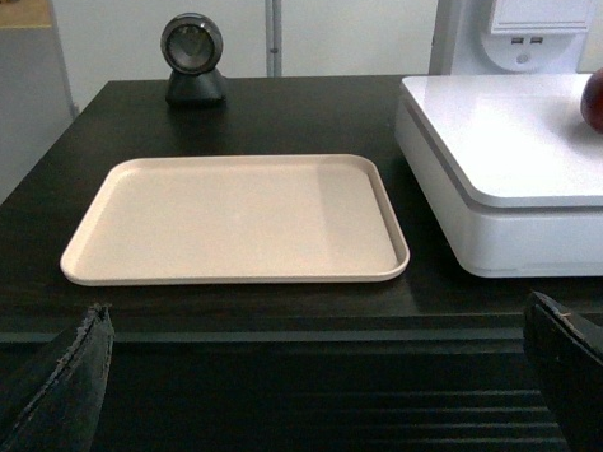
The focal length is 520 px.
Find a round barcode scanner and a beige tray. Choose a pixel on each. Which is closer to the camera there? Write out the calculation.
Round barcode scanner: pixel (190, 38), depth ≈ 74.3 cm
Beige tray: pixel (263, 217), depth ≈ 51.3 cm
Comparison: 51.3 < 74.3
Answer: beige tray
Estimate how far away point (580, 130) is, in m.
0.47
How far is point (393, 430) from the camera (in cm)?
44.8
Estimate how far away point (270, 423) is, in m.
0.44
